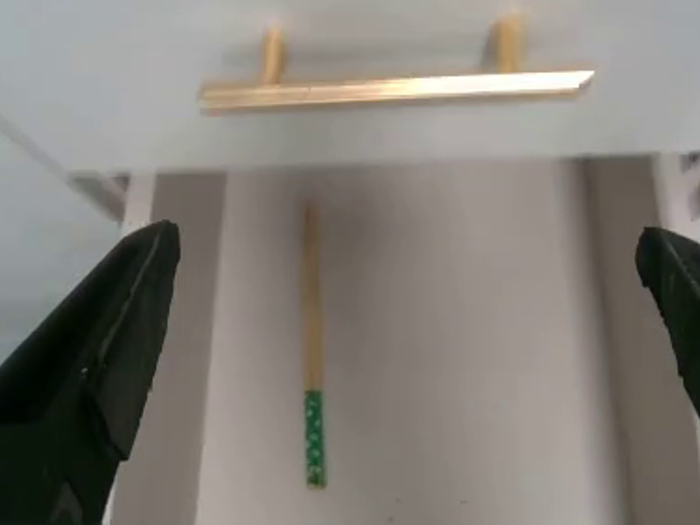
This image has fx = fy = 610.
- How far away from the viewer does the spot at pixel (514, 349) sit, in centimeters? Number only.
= 44.6
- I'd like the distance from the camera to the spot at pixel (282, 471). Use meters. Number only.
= 0.451
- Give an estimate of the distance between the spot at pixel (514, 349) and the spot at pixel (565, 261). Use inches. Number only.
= 3.1
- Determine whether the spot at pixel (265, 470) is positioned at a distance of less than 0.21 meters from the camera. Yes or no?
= No
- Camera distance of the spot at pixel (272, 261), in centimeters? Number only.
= 49.1
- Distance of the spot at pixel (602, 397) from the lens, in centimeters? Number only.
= 42.7
